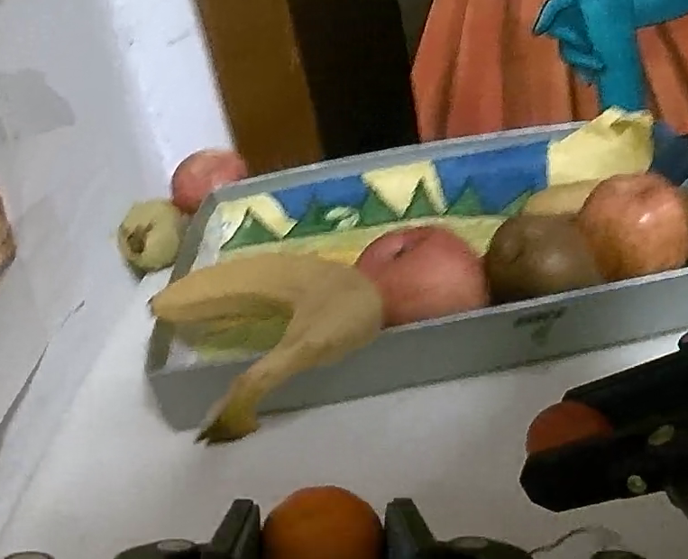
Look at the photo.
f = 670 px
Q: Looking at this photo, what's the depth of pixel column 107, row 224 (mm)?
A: 473 mm.
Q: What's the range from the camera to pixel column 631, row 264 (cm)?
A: 31.8 cm.
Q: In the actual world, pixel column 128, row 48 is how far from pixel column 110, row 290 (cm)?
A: 24.2 cm.
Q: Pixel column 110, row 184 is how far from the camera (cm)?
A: 48.5 cm.
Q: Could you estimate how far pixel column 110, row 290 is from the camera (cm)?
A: 45.2 cm.
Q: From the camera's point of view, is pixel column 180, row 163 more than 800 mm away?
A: No.
